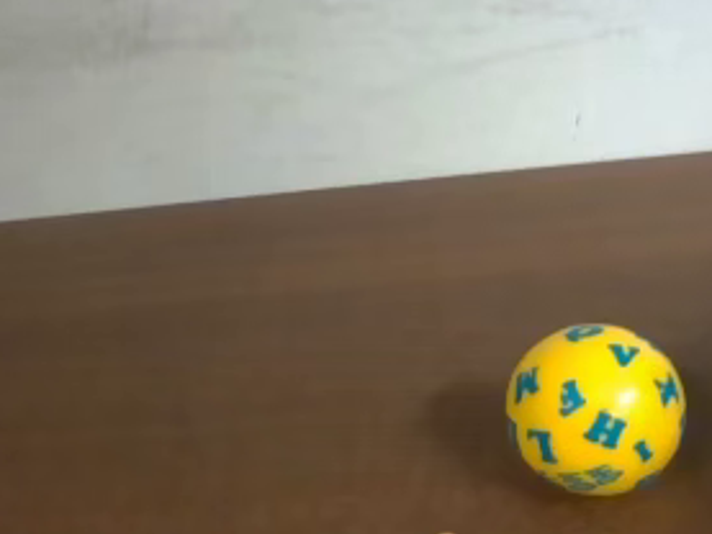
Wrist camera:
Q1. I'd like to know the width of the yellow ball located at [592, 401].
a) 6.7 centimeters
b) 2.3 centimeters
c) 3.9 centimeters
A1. a

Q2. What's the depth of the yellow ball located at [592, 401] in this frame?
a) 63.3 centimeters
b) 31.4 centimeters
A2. b

